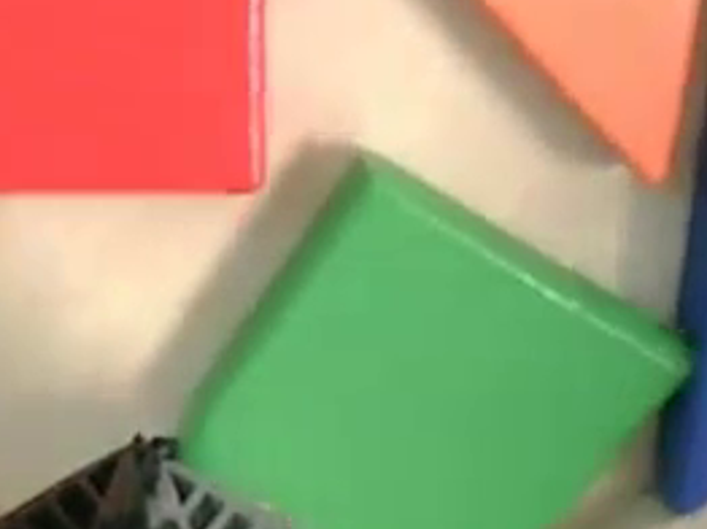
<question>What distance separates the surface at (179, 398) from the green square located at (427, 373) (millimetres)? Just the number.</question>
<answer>26</answer>
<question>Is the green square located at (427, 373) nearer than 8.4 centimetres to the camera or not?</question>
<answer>No.</answer>
